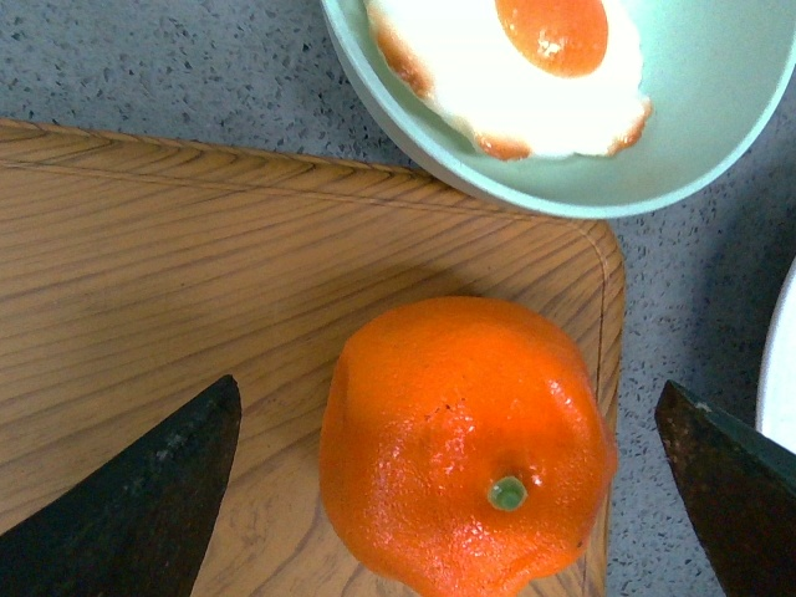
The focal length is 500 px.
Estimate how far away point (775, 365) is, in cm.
16.0
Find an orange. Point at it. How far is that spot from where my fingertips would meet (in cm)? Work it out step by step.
Where the fingertips would meet: at (447, 396), depth ≈ 10.2 cm
Orange: at (468, 448), depth ≈ 9.7 cm
Forward = object depth - fingertip depth = 9.7 - 10.2 = -0.5 cm
Right of the fingertips ≈ 0.4 cm
Down from the fingertips ≈ 0.9 cm
Straight-line distance = sqrt(forward^2 + right^2 + down^2) = sqrt((-0.5)^2 + 0.4^2 + 0.9^2) = 1.1 cm
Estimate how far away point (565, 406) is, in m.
0.102
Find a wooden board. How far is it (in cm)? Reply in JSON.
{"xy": [167, 266], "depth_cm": 13.6}
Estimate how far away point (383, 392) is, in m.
0.102
